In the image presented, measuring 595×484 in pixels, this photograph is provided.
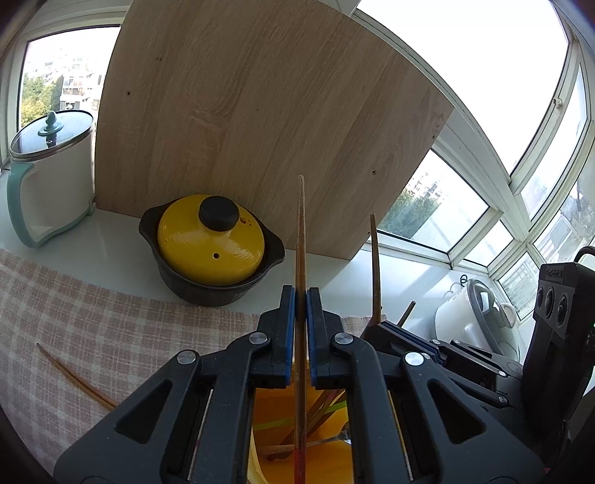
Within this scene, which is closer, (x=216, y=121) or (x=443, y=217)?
(x=216, y=121)

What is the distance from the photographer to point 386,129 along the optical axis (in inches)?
12.89

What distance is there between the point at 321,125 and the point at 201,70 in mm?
187

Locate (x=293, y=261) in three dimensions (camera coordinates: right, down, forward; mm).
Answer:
(-10, 51, 437)

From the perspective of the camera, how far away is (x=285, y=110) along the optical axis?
28.2cm

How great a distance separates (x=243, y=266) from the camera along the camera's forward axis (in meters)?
0.264

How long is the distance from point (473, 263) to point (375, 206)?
3.381ft

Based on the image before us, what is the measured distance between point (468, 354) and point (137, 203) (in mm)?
462

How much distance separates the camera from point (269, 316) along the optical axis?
0.097 metres

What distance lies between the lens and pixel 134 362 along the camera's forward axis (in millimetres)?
182

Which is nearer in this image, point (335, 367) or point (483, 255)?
point (335, 367)

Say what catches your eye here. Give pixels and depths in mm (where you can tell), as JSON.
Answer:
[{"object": "checked cloth", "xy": [93, 328]}, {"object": "yellow utensil holder", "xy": [282, 413], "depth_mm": 214}, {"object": "glass lid", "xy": [69, 131]}, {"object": "loose chopstick", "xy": [74, 376]}, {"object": "wooden chopstick", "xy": [299, 231]}, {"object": "yellow-lidded black pot", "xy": [209, 245], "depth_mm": 245}]

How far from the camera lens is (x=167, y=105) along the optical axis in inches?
9.22

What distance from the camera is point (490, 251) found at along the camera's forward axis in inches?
40.30

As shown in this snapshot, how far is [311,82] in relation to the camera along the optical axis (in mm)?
261

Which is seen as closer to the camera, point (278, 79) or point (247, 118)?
point (278, 79)

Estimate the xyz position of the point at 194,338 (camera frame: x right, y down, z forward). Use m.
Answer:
(-0.129, 0.129, 0.244)

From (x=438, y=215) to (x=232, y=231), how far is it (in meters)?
0.675
